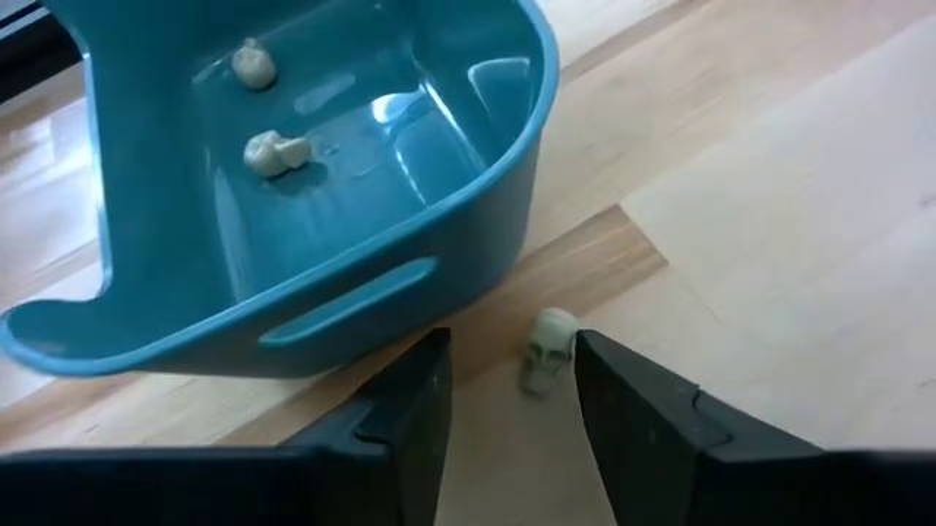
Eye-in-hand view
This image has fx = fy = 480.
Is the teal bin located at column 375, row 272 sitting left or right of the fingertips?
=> My answer: left.
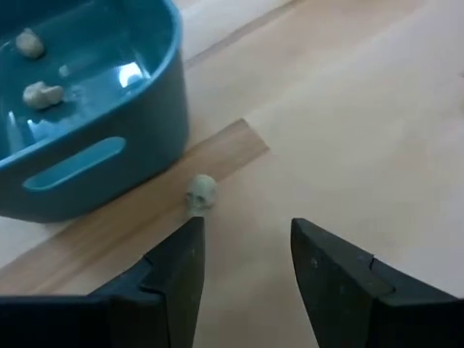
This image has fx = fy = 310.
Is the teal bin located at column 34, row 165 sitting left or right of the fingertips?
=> My answer: left.
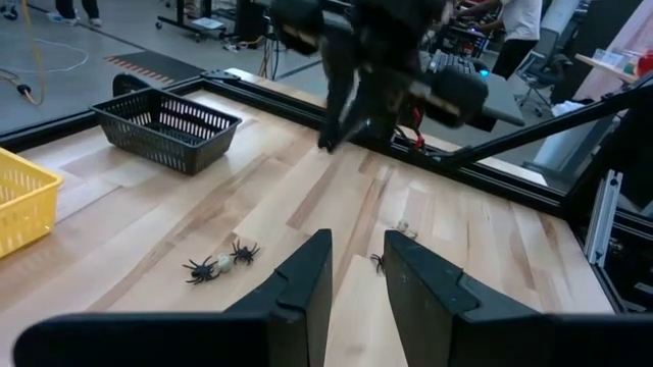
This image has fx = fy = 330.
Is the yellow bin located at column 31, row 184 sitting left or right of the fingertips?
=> My answer: left.
